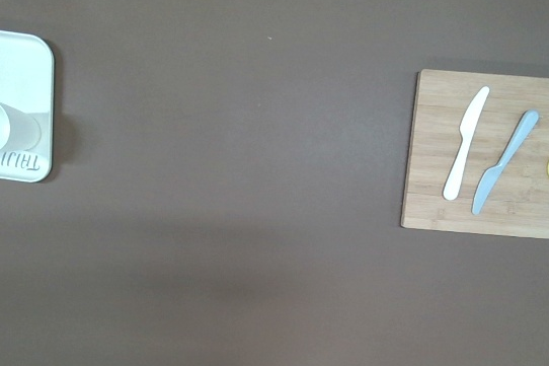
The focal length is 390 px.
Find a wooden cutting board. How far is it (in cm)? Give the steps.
Position in the image: (527, 205)
Endpoints: (507, 234), (519, 76)
Span in pixels = √((519 − 507)² + (234 − 76)²) = 158 px
Actual span ≈ 24.0 cm
Distance from the camera = focal length × actual span / span in pixels = 390 × 24.0 / 158 = 59.2 cm
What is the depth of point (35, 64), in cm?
59.6
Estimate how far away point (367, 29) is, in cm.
58.4
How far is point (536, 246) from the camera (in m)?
0.632
